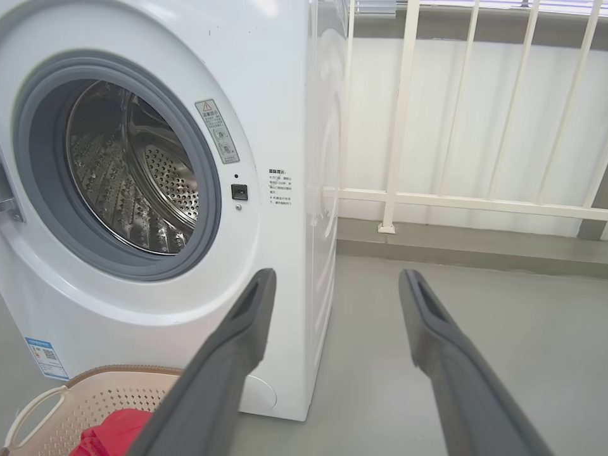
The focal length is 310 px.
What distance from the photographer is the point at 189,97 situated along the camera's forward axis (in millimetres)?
427

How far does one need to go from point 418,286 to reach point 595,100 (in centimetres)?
162.0

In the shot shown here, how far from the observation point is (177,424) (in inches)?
2.34

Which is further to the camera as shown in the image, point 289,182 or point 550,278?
point 550,278

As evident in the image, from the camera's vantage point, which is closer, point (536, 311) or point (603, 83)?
point (536, 311)

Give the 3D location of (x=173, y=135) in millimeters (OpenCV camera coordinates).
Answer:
(-333, -235, 838)

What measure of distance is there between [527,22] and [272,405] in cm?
150.4

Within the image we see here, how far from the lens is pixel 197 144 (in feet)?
1.46

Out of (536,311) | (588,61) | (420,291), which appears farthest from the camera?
(588,61)

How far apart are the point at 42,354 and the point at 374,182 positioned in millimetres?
1256

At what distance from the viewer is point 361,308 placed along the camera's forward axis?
98.2 cm

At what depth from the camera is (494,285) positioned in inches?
43.22

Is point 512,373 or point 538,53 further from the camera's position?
point 538,53

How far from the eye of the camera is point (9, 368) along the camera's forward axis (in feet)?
2.52

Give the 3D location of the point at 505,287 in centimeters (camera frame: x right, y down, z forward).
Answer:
(74.9, 21.9, 108.8)

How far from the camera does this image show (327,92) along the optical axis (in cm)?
50.5

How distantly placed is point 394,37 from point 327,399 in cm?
128.9

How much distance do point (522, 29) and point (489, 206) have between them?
660mm

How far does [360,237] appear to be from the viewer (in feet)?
4.42

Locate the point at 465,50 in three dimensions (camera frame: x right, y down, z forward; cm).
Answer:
(62.5, -68.9, 120.1)

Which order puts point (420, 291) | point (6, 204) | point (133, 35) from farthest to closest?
1. point (6, 204)
2. point (133, 35)
3. point (420, 291)

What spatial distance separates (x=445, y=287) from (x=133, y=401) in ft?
3.23

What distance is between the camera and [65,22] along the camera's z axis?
426 mm
